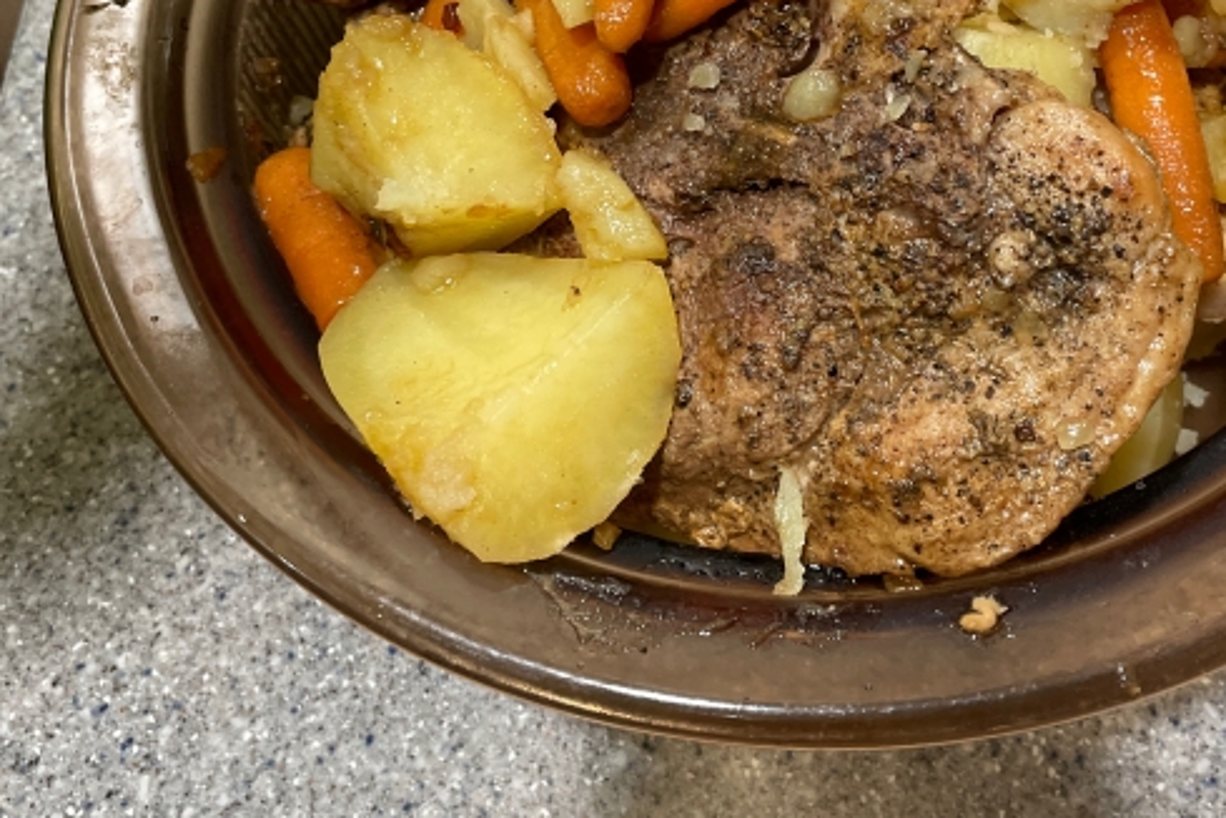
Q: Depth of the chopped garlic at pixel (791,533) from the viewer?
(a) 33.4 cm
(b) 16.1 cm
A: a
